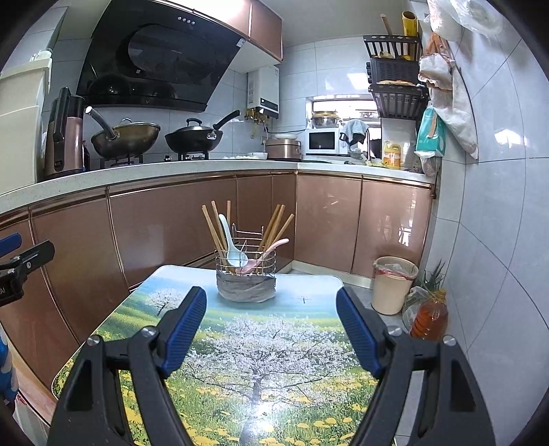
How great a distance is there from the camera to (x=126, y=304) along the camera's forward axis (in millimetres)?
423

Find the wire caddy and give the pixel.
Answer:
[245, 264]

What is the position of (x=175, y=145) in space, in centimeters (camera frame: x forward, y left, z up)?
(91.0, 47.6, 42.3)

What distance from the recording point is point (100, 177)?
41.3 cm

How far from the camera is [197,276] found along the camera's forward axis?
23.52 inches

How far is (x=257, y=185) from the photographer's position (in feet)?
3.396

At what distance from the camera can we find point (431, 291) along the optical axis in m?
0.828

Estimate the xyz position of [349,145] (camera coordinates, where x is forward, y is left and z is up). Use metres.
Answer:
(1.383, -0.573, 0.624)

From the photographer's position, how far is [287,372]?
0.296 m

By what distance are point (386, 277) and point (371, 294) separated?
0.312 meters

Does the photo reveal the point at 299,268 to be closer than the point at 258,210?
No

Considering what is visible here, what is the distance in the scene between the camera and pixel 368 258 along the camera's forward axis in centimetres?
123.3

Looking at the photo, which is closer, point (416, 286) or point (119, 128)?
point (119, 128)

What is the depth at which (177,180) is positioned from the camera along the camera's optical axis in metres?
0.646

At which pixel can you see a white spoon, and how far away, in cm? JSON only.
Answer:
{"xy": [231, 244], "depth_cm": 49.7}

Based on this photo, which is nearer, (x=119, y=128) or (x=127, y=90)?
(x=119, y=128)

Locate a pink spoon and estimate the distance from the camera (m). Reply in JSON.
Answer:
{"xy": [266, 252], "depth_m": 0.464}

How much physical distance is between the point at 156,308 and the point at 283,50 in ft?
7.850

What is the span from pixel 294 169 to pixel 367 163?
554 millimetres

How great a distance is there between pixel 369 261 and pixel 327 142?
3.464 ft
